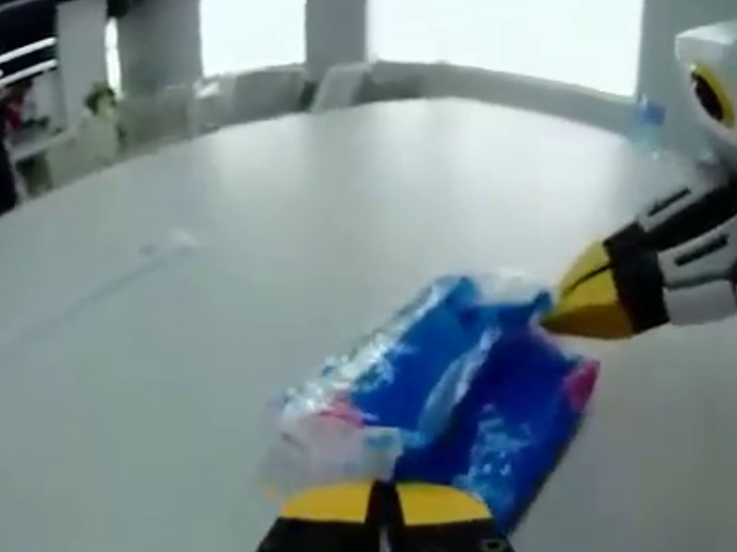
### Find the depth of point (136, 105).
176.4 cm

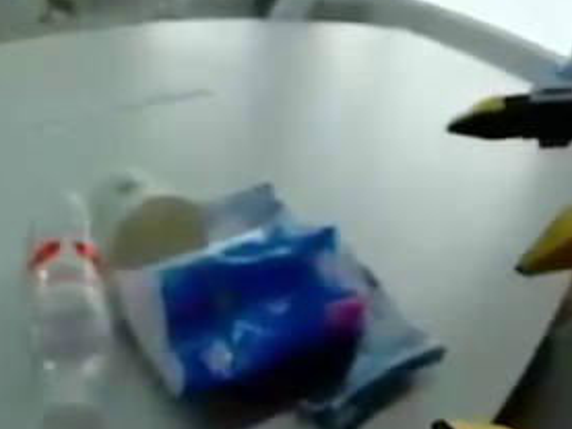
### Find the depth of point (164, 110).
58.2 cm

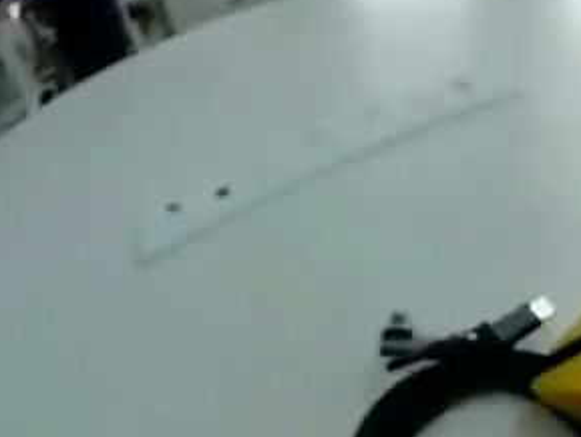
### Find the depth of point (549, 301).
15.2 cm

